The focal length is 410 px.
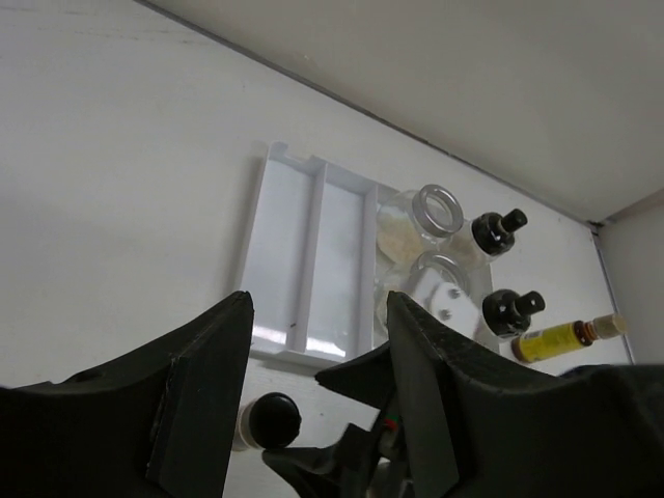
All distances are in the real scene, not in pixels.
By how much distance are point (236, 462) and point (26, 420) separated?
375 millimetres

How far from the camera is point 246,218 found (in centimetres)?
48.6

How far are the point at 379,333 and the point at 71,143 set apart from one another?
40.3 centimetres

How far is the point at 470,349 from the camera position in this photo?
0.293 ft

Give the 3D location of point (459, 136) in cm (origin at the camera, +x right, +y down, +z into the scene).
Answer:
(22.9, -21.8, 74.5)

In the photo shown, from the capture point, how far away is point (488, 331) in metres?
0.49

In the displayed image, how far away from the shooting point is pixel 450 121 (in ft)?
2.35

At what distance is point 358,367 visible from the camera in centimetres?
31.8

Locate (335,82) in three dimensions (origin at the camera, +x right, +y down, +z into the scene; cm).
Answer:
(0.1, -28.1, 66.0)

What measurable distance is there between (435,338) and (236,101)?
1.766ft

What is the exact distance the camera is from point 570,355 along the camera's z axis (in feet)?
2.23

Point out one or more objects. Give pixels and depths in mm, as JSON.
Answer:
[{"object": "tray", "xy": [312, 260], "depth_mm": 488}]

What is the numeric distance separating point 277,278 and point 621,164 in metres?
0.73

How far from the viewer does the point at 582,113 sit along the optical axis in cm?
68.5

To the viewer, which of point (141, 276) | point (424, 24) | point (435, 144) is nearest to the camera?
point (141, 276)

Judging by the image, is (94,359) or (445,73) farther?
(445,73)

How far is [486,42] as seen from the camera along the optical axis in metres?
0.59

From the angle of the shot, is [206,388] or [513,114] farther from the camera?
[513,114]
